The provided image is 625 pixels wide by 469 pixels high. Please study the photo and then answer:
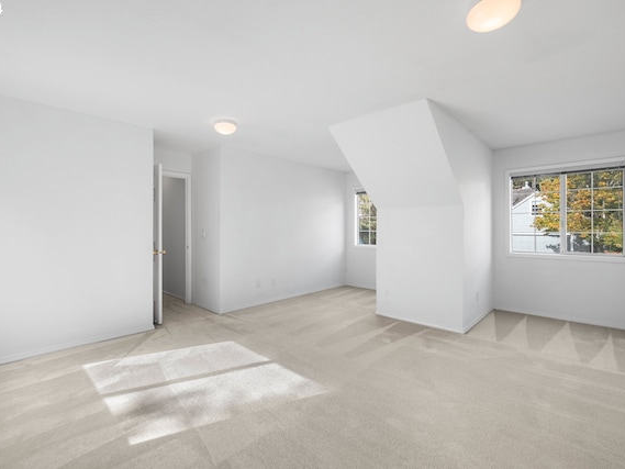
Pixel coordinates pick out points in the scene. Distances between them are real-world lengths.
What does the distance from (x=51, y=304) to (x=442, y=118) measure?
4.59 metres

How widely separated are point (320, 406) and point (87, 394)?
1815 millimetres

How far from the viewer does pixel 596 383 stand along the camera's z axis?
103 inches

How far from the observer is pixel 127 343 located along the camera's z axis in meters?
3.40

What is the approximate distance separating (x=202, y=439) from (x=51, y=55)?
288 cm

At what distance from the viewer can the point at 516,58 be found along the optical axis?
235 centimetres

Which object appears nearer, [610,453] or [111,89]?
[610,453]

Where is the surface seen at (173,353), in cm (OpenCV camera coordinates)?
(-145, 123, 315)

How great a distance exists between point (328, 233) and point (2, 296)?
16.4 feet

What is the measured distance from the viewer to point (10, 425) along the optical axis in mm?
1963

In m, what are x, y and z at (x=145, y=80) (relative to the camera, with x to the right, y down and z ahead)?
(-1.45, -1.33, 2.61)

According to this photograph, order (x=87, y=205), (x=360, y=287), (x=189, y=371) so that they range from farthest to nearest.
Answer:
(x=360, y=287) > (x=87, y=205) > (x=189, y=371)

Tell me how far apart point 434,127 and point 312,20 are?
1.85m

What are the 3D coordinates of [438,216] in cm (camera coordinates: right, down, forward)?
(163, -23, 402)

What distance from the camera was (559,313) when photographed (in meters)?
4.44

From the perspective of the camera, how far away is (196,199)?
202 inches

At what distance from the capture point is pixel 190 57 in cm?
228

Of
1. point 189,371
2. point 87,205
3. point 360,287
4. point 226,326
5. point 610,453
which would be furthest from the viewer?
point 360,287

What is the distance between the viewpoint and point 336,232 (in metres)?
6.77

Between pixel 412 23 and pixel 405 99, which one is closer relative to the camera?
pixel 412 23

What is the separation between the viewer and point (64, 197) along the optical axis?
318cm

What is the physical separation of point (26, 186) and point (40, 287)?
1.02 m

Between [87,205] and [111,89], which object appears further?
[87,205]
